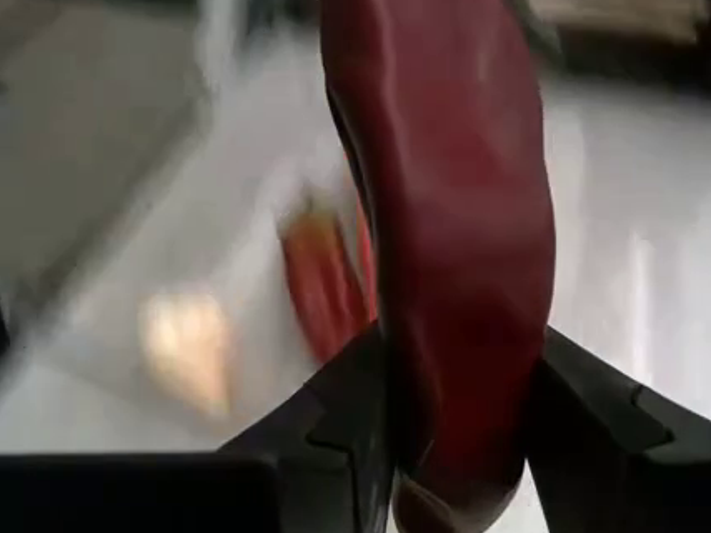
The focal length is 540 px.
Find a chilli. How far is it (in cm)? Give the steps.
Location: (447, 422)
Edges: (377, 247), (553, 218)
Apparent size = sqrt((553 - 377)**2 + (247 - 218)**2) = 178 px
Physical size ~ 2.5 cm
Distance from the camera = focal length * physical size / apparent size = 540 * 2.5 / 178 = 7.6 cm
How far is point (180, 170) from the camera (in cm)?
34.2
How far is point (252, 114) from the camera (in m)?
0.372
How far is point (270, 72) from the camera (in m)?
0.396
